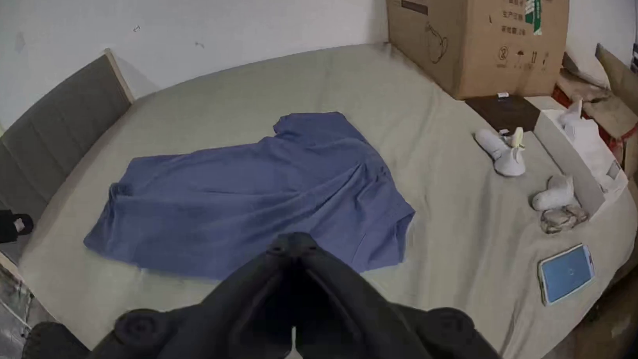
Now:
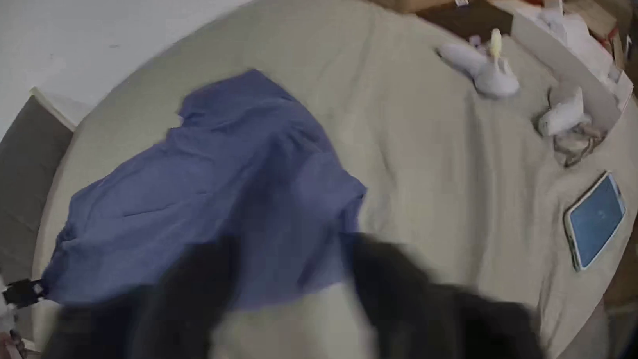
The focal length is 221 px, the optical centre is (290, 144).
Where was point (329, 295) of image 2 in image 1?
[378, 275]
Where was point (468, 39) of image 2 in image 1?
[498, 130]
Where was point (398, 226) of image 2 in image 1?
[428, 240]
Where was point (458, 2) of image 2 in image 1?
[500, 96]
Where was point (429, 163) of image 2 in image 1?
[453, 208]
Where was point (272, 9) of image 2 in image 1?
[351, 63]
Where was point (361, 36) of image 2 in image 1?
[422, 109]
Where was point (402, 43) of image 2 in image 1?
[451, 122]
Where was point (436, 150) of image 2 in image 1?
[458, 201]
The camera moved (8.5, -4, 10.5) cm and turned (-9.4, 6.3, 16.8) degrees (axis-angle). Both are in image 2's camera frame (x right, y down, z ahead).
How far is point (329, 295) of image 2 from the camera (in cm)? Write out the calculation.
In image 1: (378, 275)
Lens distortion: too large to triangulate
Depth ≈ 15.8 cm
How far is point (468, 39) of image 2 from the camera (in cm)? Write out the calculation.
In image 1: (498, 130)
Lens distortion: too large to triangulate
Depth ≈ 28.1 cm
